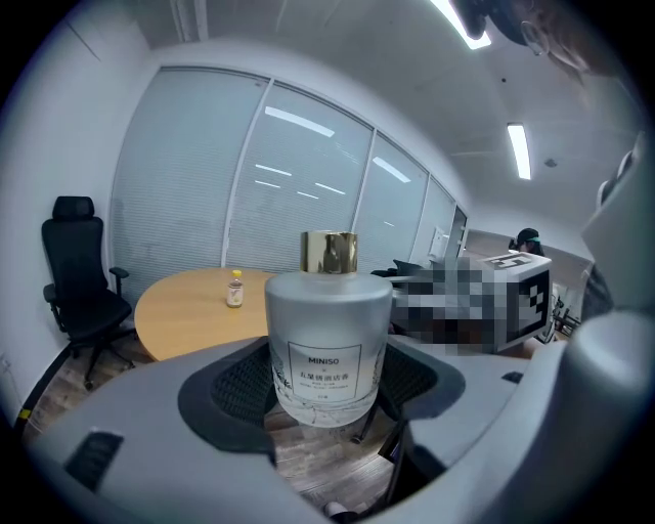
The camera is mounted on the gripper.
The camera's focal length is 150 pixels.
### Give me the difference in range between pixel (191, 271) and pixel (369, 292), the first being farther. I need it in centimeters.
Just about 76.6 cm.

### I need to know which of pixel (295, 256) and pixel (426, 134) is farther from the camera.
Pixel (426, 134) sits farther back.

### How far is pixel (249, 320) from where the picture was taken? I need it in centimeters.
That's 57.4 cm.

### the depth at pixel (270, 226)? I need it in centimeters.
Roughly 118.6 cm.

